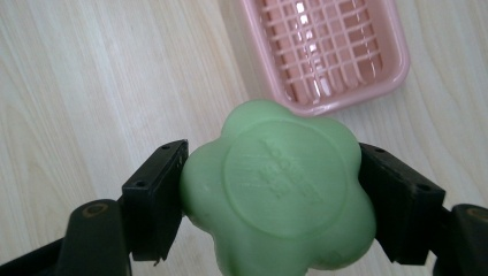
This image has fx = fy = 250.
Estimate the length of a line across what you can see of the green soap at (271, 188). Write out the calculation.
Real size ≈ 5.3 cm
Edge pixels: (183, 206), (357, 172)
Size in pixels = sqrt((357 - 183)^2 + (206 - 172)^2) = 177 px
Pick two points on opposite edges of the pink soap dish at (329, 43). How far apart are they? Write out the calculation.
Real size ≈ 8.8 cm
Edge pixels: (259, 58), (408, 58)
Size in pixels = 408 - 259 = 149 px
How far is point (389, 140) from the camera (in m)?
0.18
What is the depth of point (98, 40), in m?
0.18
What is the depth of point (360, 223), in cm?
6.8
